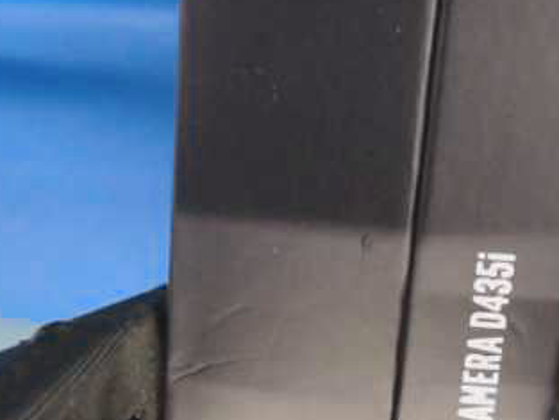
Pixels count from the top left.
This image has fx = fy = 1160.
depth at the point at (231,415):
0.14 metres
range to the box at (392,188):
0.13 metres
